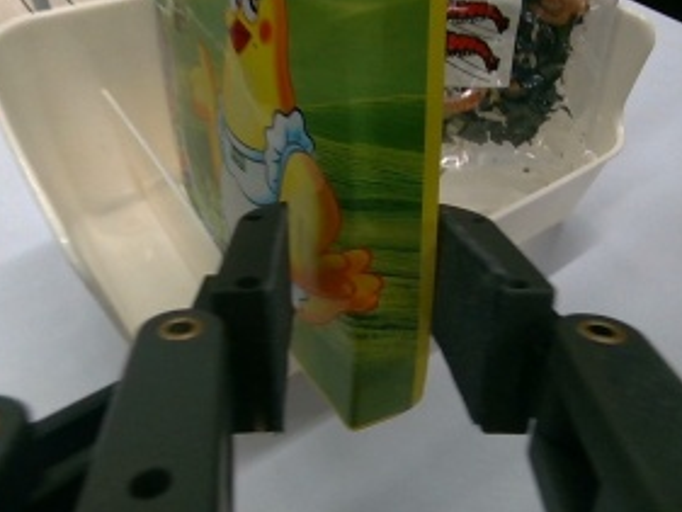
(1) Judging from the image, how far is the point at (x=47, y=309) from the point at (x=1, y=251)?
(A) 0.085 metres
(B) 0.044 metres
Solution: B
(2) Looking at this photo, what's the depth of the point at (x=418, y=423)?
(A) 0.195 metres
(B) 0.100 metres
(C) 0.052 metres
(D) 0.027 metres
Solution: A
(3) Compute the depth of the point at (x=103, y=338) in camera coordinates.
(A) 0.207 metres
(B) 0.036 metres
(C) 0.116 metres
(D) 0.064 metres
Solution: A
(4) Tell me how far into the scene the point at (x=331, y=229) sits, measured from the camera.
(A) 0.095 metres
(B) 0.143 metres
Solution: A
(5) From the camera's point of view, which is nearer: the point at (x=489, y=173) or the point at (x=382, y=314)?
(A) the point at (x=489, y=173)
(B) the point at (x=382, y=314)
Solution: B
(6) Guess how far the point at (x=47, y=309) is from the lens.
(A) 0.214 metres
(B) 0.147 metres
(C) 0.312 metres
Solution: A
(7) how far away is the point at (x=1, y=251) from the camera in this shot
(A) 0.232 metres
(B) 0.124 metres
Solution: A
(8) distance the point at (x=103, y=338) and the point at (x=331, y=229)
(A) 0.228 metres
(B) 0.100 metres
(C) 0.151 metres
Solution: C
